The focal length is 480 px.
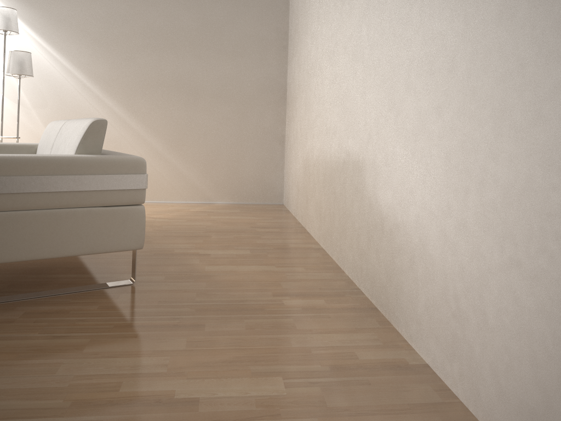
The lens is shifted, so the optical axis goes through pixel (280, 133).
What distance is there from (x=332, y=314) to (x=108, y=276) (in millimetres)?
1087

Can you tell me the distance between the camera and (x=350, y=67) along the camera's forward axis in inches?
97.0

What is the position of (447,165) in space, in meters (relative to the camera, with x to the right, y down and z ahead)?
(0.48, 0.09, 1.38)

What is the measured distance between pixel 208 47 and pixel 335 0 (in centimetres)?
213

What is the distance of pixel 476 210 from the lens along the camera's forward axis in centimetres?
122

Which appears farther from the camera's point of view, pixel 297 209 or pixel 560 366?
pixel 297 209

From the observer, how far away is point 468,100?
1.28 meters

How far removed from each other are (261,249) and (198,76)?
2.31 meters

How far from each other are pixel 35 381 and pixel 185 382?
1.32ft

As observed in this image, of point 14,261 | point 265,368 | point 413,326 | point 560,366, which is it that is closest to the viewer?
point 560,366

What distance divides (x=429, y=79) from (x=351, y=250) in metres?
1.10

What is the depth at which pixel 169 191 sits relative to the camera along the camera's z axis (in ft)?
15.3

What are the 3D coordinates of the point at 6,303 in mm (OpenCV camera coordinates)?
(-1065, 659, 1862)

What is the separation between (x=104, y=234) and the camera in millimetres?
1939

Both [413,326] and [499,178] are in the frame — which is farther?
[413,326]

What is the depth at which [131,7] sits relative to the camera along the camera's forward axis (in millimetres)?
4614

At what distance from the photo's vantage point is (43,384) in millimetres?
1282

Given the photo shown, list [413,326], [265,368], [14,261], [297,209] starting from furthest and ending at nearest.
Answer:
1. [297,209]
2. [14,261]
3. [413,326]
4. [265,368]

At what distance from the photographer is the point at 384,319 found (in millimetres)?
1822

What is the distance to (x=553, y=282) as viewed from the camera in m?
0.93

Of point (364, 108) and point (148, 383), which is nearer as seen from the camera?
point (148, 383)

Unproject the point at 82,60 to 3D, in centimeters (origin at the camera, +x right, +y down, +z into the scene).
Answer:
(-188, -70, 456)

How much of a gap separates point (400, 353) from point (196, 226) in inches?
87.9
